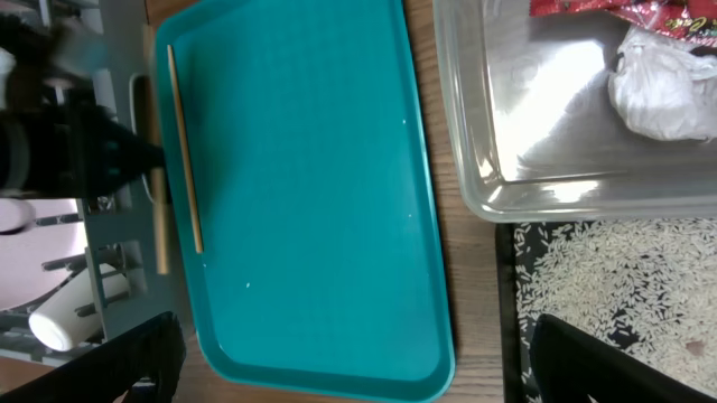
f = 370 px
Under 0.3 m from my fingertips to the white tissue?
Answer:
yes
